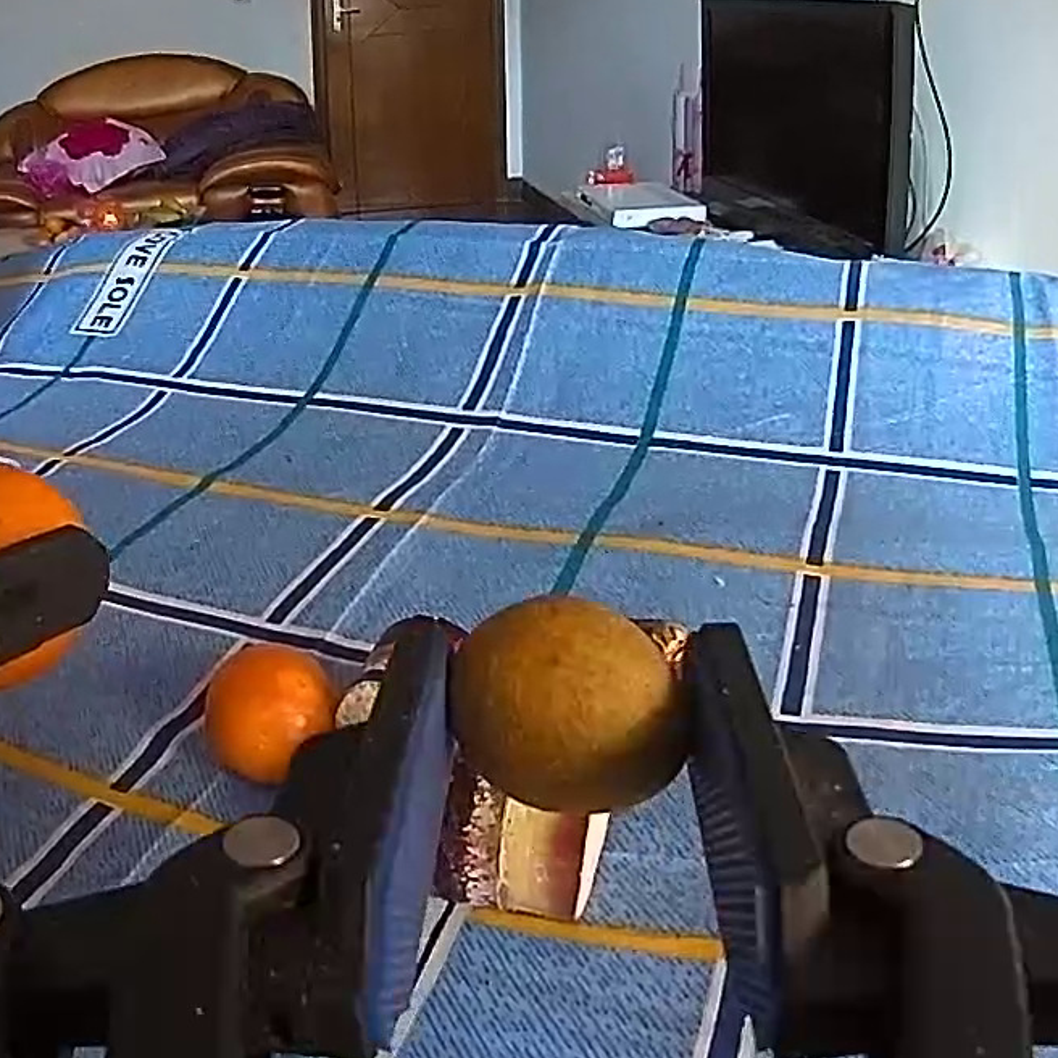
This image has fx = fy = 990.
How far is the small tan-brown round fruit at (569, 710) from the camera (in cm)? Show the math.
Actual span ≈ 2.5 cm
Edge pixels: (569, 597), (569, 812)
Apparent span = 812 − 597 = 215 px
Distance from the camera = focal length × actual span ÷ apparent span = 990 × 2.5 ÷ 215 = 11.5 cm
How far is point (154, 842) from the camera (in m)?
0.205
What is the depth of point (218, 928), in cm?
6.4
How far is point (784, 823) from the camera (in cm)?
7.7
